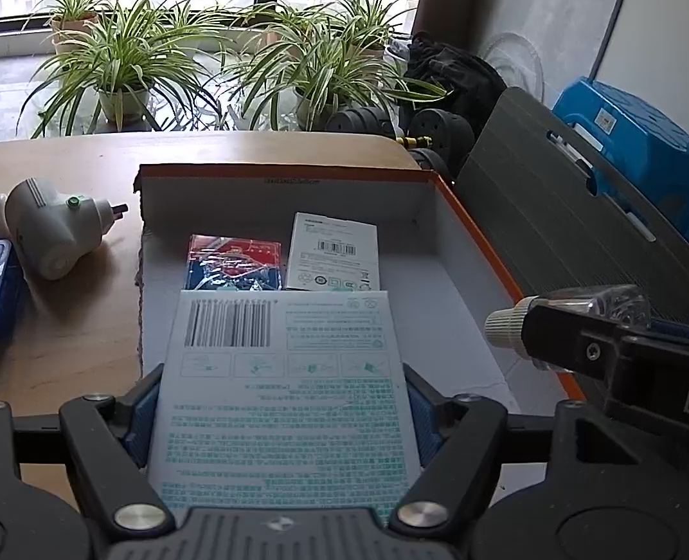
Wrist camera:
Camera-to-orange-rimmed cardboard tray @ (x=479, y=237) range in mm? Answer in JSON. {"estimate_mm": 327}
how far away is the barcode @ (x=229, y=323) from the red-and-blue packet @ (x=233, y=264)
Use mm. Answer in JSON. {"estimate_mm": 157}
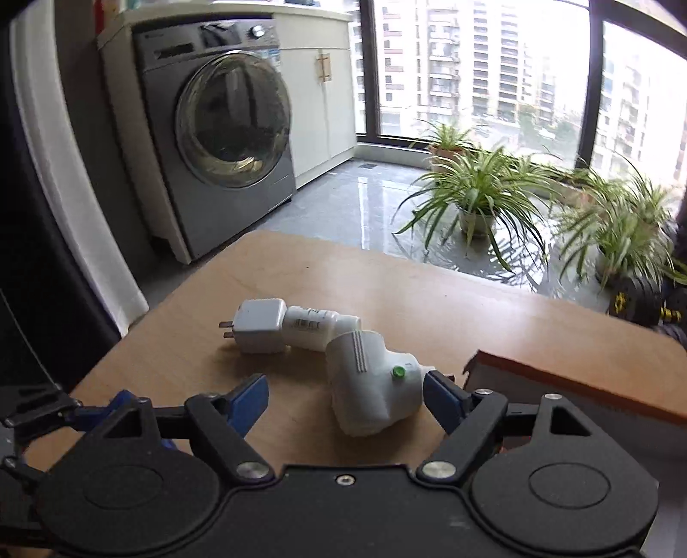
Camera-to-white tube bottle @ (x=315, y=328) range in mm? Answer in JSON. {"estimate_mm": 226}
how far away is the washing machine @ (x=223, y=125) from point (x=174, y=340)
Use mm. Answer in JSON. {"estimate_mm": 889}
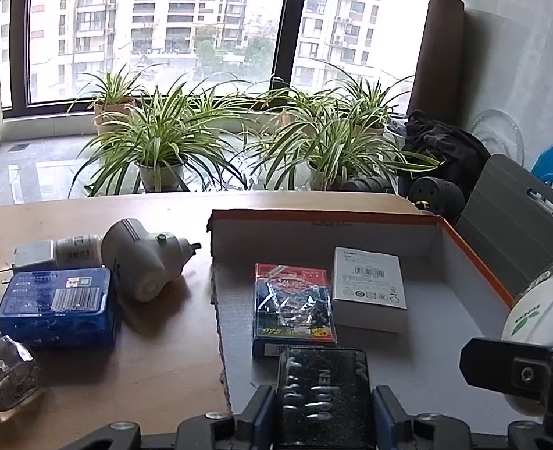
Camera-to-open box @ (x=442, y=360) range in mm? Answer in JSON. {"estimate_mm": 307}
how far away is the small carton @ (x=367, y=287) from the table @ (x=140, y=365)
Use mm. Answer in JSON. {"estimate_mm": 182}
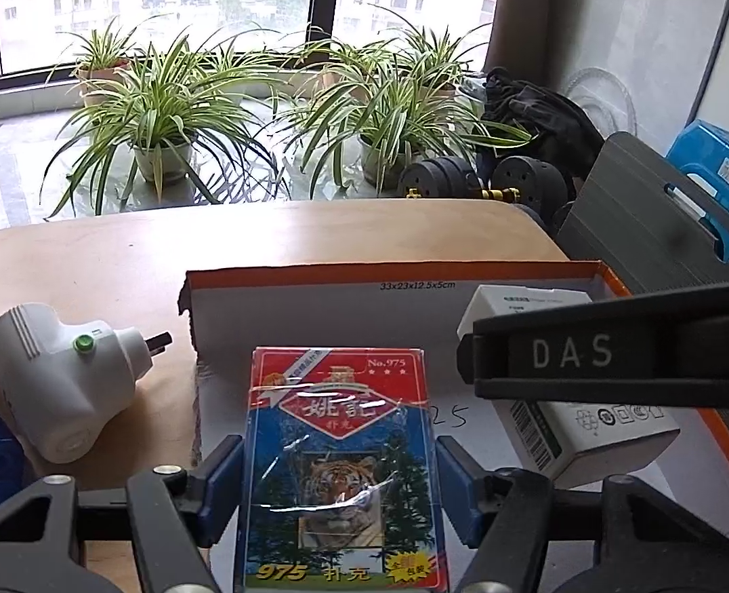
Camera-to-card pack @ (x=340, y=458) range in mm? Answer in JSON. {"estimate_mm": 139}
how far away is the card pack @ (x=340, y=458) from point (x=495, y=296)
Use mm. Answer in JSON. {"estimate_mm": 83}
